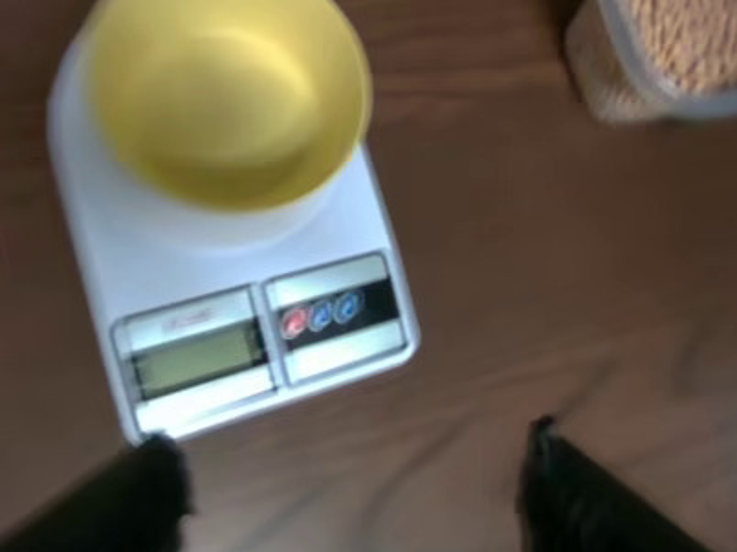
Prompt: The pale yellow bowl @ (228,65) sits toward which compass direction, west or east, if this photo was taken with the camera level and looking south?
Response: east

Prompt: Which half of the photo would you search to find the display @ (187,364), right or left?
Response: left

